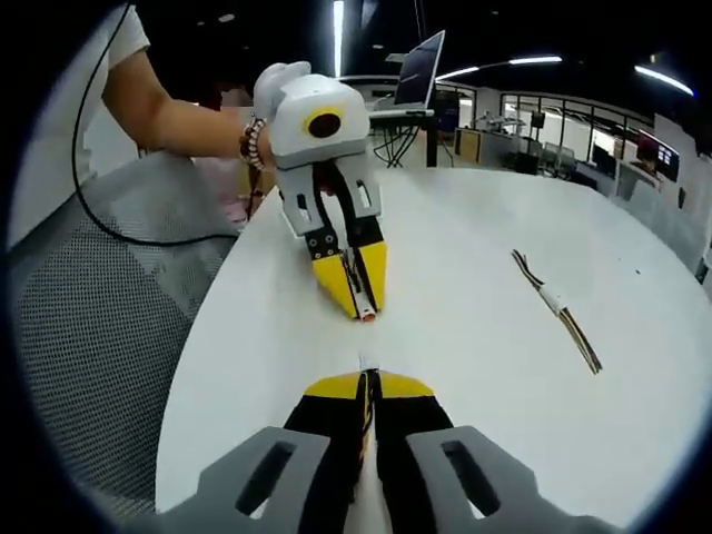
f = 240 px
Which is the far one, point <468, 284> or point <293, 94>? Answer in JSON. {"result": "point <468, 284>"}
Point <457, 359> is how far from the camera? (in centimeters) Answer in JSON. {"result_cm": 13.7}
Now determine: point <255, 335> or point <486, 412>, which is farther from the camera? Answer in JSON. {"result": "point <255, 335>"}
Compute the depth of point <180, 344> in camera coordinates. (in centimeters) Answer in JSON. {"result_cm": 17.6}
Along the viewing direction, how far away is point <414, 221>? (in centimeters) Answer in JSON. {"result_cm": 29.5}
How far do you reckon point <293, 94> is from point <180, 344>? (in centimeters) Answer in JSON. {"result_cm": 24.3}
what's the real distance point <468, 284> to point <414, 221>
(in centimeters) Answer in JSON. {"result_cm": 12.9}
